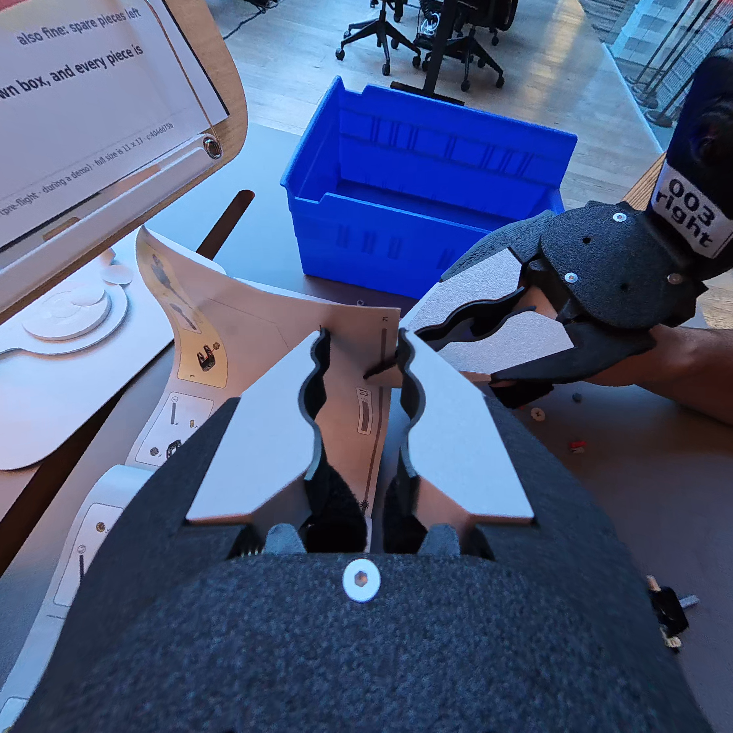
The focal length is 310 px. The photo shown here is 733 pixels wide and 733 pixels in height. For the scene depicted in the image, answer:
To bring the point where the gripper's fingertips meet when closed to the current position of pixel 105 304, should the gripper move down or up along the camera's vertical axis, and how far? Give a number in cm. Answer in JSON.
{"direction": "up", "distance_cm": 3.9}

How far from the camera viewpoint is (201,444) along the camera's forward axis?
0.079 meters

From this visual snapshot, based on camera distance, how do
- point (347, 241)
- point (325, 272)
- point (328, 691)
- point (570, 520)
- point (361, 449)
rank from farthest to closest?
point (325, 272) → point (347, 241) → point (361, 449) → point (570, 520) → point (328, 691)

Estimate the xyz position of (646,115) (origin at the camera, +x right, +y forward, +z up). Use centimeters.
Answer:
(252.8, 278.0, 226.6)

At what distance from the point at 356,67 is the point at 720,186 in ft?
10.301

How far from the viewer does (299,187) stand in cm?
27.0

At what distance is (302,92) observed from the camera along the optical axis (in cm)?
205.7

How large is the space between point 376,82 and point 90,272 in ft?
9.260

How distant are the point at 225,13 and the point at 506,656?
13.023 ft

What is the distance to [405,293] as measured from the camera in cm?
32.7

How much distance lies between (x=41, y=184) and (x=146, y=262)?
0.050 meters

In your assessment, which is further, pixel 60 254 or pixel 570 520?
pixel 60 254

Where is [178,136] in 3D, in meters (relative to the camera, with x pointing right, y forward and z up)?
(-0.115, 0.188, 0.141)

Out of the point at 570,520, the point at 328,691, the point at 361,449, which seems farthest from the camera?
the point at 361,449

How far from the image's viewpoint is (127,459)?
0.215 meters

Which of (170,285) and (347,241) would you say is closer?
(170,285)

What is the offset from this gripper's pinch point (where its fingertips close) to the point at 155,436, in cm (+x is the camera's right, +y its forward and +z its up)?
(-15.4, 7.2, -6.6)

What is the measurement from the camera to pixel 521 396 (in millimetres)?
200

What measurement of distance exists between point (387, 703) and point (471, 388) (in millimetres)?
77

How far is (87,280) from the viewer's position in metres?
0.277

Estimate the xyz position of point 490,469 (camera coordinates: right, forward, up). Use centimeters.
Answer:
(2.9, 7.3, -2.4)

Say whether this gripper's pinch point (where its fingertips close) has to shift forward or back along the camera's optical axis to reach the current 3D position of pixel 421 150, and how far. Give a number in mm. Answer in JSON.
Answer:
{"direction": "forward", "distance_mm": 223}

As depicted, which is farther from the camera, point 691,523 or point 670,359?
point 691,523

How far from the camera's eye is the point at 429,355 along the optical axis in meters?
0.115

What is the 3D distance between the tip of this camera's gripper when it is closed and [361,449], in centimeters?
12.2

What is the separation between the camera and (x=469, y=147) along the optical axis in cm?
36.8
